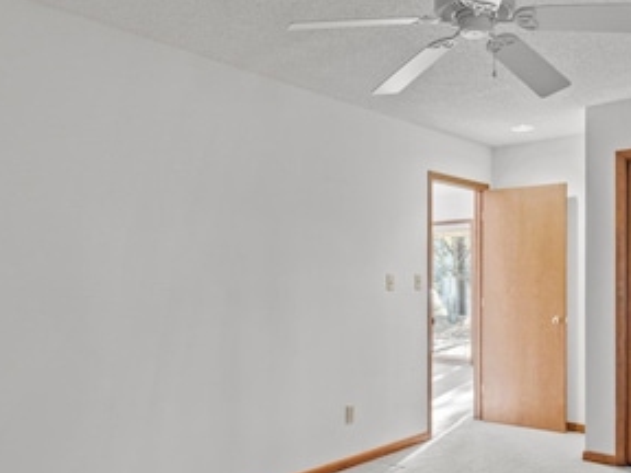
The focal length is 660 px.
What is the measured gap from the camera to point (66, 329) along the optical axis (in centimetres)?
315

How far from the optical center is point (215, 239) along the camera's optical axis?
3738mm

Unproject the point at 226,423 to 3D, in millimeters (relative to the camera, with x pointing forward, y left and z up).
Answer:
(3700, 474, -1045)

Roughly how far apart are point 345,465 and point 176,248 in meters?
1.85

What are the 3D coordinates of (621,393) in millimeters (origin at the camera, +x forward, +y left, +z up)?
(4100, -2043, -1046)

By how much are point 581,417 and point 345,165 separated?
9.21ft

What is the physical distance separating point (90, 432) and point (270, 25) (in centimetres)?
207

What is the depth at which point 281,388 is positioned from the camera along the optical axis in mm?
3993

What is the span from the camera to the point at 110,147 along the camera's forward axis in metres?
3.36

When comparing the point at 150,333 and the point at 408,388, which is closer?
the point at 150,333

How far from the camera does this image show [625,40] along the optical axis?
3.15 metres

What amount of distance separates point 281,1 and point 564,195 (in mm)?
3168

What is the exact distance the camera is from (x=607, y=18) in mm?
2113

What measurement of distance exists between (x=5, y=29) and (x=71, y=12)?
31 cm

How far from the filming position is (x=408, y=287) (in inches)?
193

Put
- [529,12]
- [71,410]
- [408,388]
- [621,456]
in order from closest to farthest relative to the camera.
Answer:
[529,12] < [71,410] < [621,456] < [408,388]

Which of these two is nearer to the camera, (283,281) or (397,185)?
(283,281)

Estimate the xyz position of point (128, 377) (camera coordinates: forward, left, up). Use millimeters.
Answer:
(3333, 885, -696)

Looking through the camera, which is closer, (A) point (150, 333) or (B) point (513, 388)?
(A) point (150, 333)

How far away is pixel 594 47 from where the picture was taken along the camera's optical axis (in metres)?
3.28

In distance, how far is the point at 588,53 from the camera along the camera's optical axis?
3378mm

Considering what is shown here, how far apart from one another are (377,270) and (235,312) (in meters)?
1.26

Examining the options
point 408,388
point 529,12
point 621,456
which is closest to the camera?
point 529,12
